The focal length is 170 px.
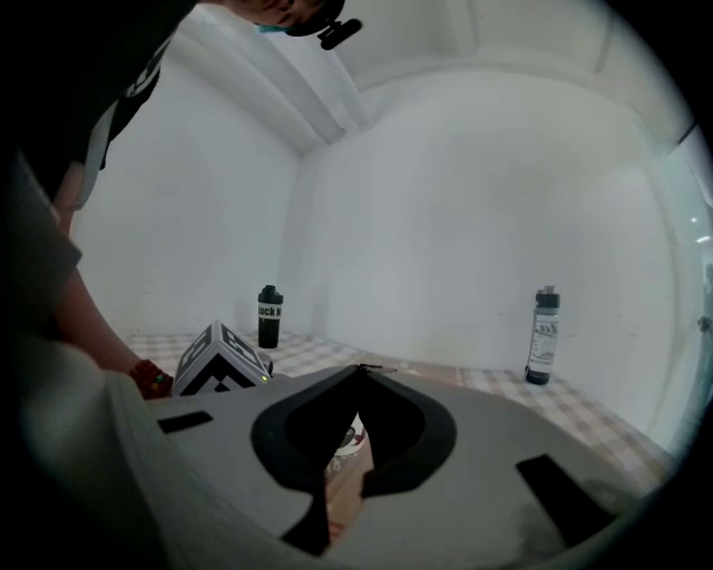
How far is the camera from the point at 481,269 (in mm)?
471

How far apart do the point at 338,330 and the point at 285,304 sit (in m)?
0.35

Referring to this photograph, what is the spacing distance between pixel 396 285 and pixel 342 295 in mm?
227

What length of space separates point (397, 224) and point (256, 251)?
68.6cm

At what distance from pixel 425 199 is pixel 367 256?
31.5 centimetres

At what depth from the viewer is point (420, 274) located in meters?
0.56

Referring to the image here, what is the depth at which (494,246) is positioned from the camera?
45.7cm

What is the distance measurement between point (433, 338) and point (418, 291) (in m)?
0.17

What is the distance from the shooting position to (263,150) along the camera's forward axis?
28.18 inches

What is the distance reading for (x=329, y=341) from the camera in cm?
68.5

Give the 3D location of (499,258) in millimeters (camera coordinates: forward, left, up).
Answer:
(446, -460, 75)

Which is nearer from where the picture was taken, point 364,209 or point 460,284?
point 460,284

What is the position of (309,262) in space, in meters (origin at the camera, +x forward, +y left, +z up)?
(0.794, 0.237, 0.096)

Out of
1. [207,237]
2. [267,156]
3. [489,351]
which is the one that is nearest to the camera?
[489,351]

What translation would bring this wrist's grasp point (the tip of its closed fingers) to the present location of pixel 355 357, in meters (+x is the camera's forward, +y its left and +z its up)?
(0.430, -0.001, -0.205)

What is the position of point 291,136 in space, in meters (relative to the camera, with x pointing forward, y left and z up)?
(0.812, 0.416, 0.912)

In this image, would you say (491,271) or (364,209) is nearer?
(491,271)

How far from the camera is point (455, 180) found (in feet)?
1.73

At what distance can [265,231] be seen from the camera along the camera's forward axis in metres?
0.81

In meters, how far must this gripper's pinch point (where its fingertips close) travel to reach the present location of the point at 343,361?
0.44

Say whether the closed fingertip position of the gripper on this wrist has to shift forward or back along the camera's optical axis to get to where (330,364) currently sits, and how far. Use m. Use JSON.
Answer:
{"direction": "forward", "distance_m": 0.360}

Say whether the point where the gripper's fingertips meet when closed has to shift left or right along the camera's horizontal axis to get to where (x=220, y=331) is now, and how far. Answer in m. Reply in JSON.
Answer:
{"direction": "left", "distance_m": 0.116}

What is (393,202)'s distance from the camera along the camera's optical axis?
2.061ft

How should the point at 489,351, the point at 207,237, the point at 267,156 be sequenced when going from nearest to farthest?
the point at 489,351 → the point at 207,237 → the point at 267,156

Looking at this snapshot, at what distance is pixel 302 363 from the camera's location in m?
0.45

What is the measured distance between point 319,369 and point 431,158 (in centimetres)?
87.3
